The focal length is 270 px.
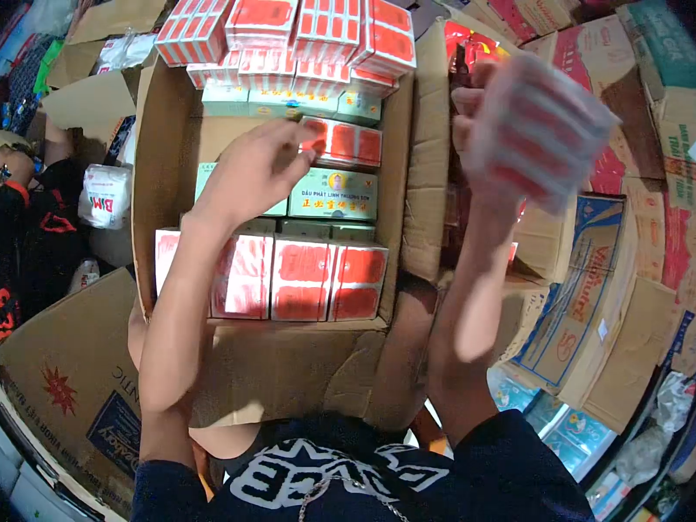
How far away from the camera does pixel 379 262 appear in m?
0.384

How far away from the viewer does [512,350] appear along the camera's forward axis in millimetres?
412

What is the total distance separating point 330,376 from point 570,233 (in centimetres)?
53.0

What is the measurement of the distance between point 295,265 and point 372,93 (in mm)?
301

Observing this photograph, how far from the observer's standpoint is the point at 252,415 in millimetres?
330

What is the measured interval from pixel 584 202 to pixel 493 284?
570mm

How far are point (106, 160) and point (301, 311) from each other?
920mm

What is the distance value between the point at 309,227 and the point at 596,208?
731 millimetres

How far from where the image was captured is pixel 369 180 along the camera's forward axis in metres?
0.410

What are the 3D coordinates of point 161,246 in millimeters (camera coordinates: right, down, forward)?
(-235, -19, 278)

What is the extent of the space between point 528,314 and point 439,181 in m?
0.297

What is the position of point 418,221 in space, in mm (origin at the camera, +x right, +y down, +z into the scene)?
(89, -50, 331)

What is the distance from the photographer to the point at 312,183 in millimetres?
380

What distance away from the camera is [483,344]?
272mm

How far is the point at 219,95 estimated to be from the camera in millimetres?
309

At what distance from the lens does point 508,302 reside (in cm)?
35.2

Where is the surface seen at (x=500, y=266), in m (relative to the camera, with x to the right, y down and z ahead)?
(0.169, 0.006, 0.263)

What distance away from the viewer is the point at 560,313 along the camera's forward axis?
0.466 meters
